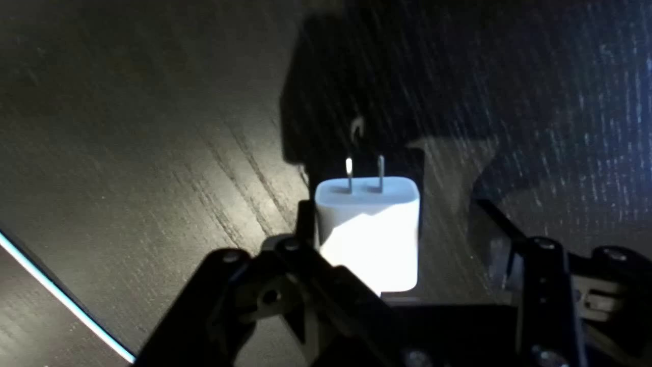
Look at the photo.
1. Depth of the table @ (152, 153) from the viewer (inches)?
approx. 7.0 in
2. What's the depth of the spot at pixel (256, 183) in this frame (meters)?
approx. 0.181 m
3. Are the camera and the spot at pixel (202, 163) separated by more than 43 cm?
no
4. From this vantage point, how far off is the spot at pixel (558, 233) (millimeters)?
approx. 182 mm
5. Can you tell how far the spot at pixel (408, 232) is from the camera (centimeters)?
approx. 15.7 cm
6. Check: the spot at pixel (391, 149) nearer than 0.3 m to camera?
yes
